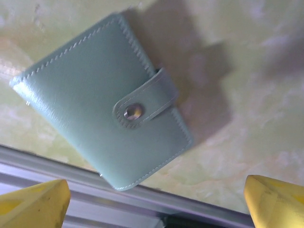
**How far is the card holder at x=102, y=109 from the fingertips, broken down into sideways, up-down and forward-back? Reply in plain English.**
1.3 in left, 1.1 in up and 1.3 in forward in the hand's frame.

